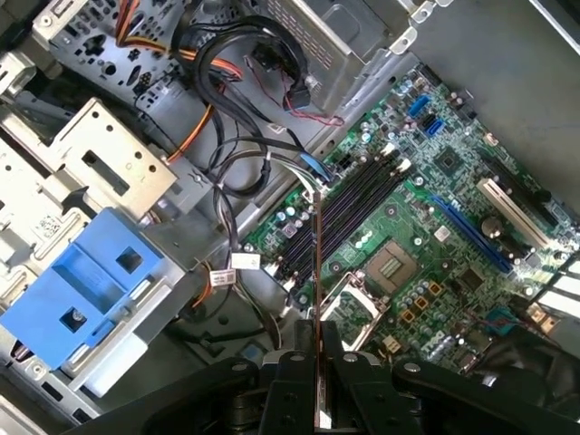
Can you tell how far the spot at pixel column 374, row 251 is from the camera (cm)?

34.3 cm

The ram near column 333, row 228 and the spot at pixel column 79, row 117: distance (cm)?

22.1 cm

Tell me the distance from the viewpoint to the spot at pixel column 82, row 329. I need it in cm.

18.4 cm

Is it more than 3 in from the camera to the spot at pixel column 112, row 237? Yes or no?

Yes

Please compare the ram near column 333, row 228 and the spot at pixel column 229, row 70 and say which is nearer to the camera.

The spot at pixel column 229, row 70

